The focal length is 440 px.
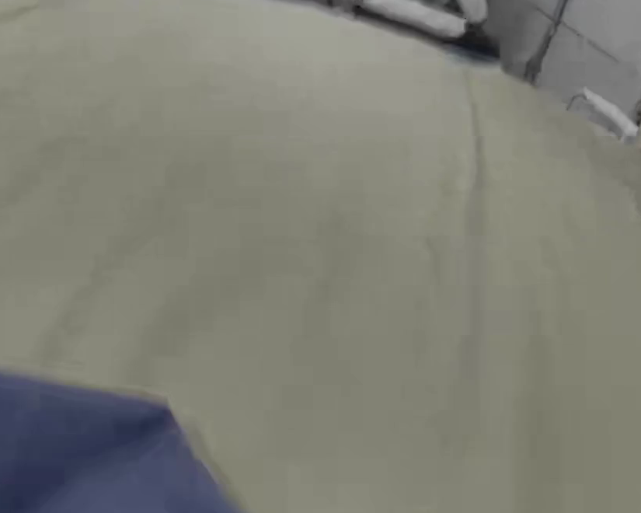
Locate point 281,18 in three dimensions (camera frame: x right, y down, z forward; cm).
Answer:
(-2.9, -28.8, 49.3)

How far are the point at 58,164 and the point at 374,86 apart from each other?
27.5 cm

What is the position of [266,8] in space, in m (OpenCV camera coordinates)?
(-0.048, -0.317, 0.516)

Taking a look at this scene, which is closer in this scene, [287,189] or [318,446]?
[318,446]

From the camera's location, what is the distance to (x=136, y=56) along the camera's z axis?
0.969 feet

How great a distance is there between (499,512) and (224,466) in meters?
0.094

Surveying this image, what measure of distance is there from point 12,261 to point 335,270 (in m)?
0.124

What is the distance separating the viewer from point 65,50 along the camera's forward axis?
0.283 m

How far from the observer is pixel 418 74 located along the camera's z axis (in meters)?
0.460

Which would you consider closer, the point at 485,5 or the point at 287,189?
the point at 287,189

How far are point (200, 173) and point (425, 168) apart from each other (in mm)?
146

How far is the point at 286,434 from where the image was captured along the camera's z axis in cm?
12.0

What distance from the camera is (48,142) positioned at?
18.8cm

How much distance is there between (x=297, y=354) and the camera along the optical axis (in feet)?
0.468

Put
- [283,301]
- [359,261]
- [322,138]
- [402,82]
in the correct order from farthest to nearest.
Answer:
[402,82]
[322,138]
[359,261]
[283,301]

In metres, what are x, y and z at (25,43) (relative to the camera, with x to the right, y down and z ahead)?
(-0.223, -0.189, 0.283)

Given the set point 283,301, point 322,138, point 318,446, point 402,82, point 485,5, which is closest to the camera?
point 318,446

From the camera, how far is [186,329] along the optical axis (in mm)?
135

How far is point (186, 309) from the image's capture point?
5.51 inches

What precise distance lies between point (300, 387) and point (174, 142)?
144mm

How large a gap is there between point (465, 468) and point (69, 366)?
13.1 centimetres

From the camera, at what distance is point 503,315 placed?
19.8 centimetres

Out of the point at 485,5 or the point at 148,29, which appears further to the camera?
the point at 485,5
